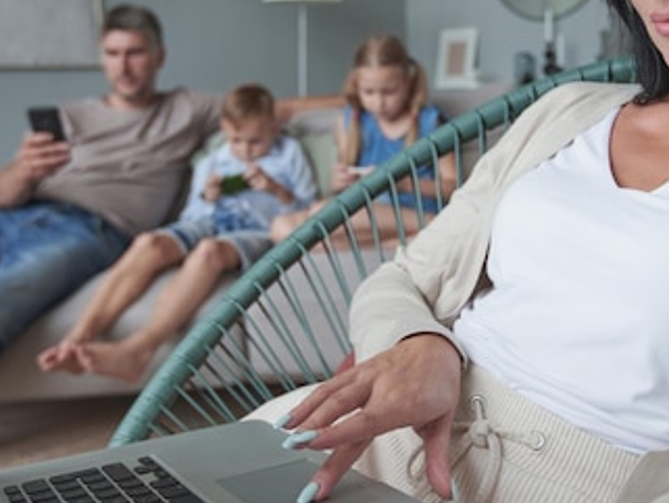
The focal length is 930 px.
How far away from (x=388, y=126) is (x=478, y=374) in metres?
1.96

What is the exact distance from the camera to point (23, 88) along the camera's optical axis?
3841 mm

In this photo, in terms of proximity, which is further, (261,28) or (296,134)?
(261,28)

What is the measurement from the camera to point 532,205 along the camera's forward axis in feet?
2.96

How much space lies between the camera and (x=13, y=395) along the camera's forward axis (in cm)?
230

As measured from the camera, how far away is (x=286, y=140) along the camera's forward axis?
288 cm

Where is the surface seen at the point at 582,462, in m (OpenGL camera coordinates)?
(0.21, -0.18, -0.79)

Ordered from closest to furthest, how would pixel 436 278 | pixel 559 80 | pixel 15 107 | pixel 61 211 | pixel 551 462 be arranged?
pixel 551 462 < pixel 436 278 < pixel 559 80 < pixel 61 211 < pixel 15 107

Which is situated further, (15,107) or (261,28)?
(261,28)

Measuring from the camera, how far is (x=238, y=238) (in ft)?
8.00

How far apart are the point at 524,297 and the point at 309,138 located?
7.19 feet

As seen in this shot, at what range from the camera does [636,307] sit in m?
0.77

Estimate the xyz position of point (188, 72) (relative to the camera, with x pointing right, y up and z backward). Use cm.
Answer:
(-68, 84, -438)

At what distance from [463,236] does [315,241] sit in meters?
0.26

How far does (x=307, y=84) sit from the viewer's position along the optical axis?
191 inches

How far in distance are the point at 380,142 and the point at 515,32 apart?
2389mm

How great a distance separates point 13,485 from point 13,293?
161 centimetres

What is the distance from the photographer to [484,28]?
500 cm

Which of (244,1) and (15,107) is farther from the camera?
(244,1)

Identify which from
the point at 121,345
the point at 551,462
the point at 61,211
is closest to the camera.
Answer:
the point at 551,462

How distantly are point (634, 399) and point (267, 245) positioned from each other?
178cm

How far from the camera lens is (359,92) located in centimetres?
281

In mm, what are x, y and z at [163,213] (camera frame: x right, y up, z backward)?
(-523, 118, -2900)
